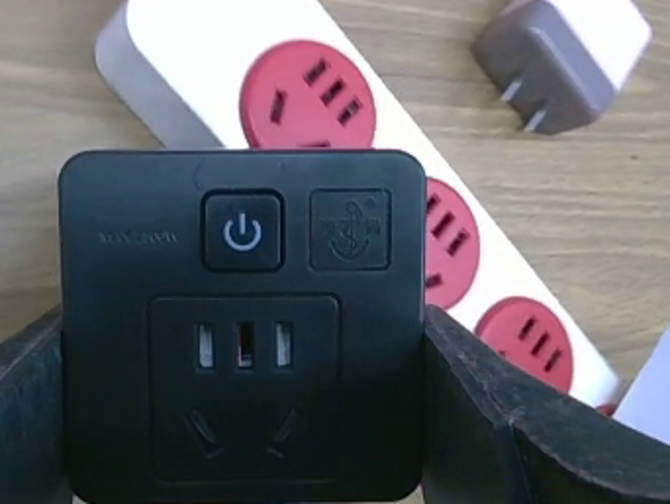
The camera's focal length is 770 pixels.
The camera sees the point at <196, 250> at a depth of 12.3cm.
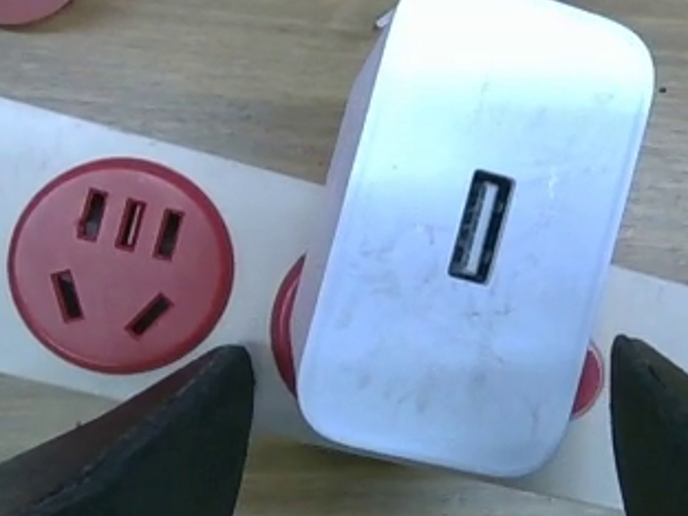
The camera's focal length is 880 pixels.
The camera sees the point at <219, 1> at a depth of 18.1cm.
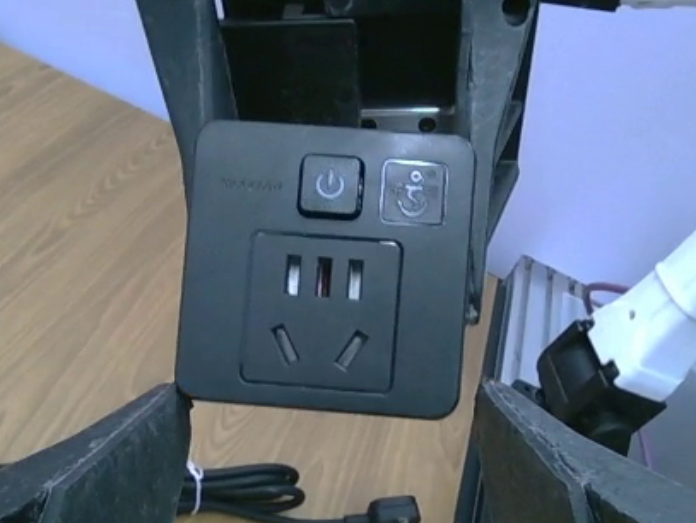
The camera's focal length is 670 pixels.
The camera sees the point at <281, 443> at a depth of 50.0cm.
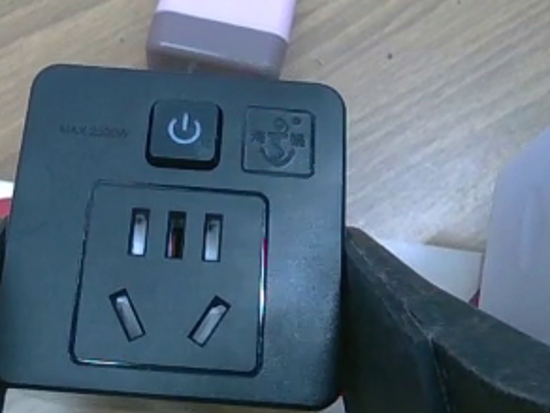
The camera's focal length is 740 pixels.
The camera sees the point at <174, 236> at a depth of 12.7cm.
